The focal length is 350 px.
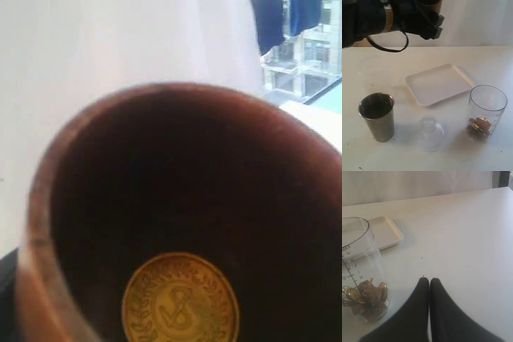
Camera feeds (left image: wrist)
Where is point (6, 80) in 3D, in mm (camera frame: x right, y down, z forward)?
(-202, -110, 424)

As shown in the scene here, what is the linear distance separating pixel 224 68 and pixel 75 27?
0.293 metres

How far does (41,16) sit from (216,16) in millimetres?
293

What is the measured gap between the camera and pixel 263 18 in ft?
3.937

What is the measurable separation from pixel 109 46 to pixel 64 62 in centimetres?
7.2

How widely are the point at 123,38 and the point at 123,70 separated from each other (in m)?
0.045

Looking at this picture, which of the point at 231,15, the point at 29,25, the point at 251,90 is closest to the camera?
the point at 29,25

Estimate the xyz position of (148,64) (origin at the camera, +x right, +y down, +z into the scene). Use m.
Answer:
(-0.035, -0.165, 0.537)

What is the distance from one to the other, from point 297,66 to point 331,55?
0.223 m

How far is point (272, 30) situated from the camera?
1.260 m

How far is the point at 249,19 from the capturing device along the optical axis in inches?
24.78

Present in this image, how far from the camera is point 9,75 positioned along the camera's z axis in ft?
1.390

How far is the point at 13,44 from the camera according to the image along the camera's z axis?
41.4cm

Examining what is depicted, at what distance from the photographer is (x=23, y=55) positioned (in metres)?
0.425

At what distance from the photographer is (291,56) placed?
7.293 feet

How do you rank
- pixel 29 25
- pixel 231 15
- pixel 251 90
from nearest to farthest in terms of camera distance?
pixel 29 25 → pixel 231 15 → pixel 251 90

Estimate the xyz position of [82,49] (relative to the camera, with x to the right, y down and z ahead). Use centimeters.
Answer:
(-12.0, -16.4, 46.6)

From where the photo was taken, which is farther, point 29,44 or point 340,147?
point 340,147

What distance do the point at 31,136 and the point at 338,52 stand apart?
6.566 feet

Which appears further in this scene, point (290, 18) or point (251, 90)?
point (290, 18)

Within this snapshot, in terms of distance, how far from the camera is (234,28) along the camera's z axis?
616 millimetres

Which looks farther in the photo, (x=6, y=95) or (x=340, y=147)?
(x=340, y=147)

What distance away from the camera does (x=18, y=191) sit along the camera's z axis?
48.8cm
